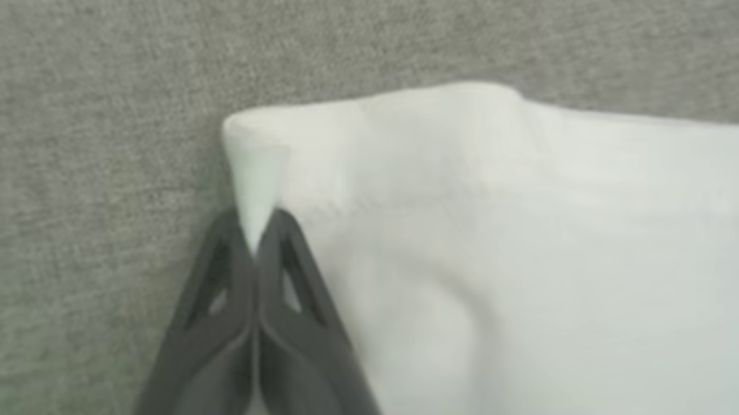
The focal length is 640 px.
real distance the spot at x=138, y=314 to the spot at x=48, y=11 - 5.6 centimetres
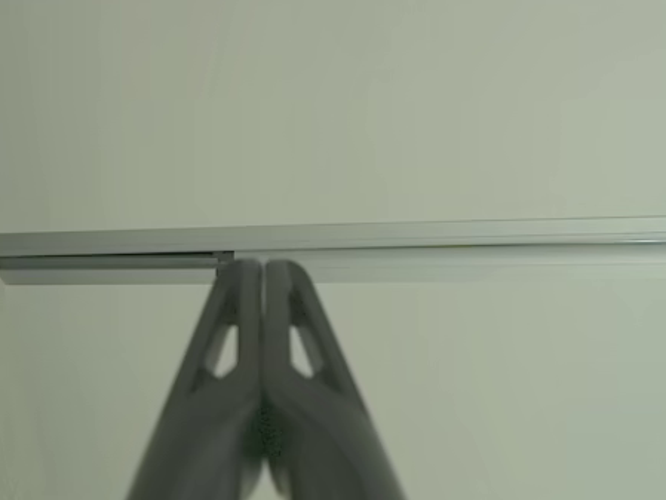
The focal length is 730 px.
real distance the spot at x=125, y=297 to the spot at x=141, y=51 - 27.2 centimetres
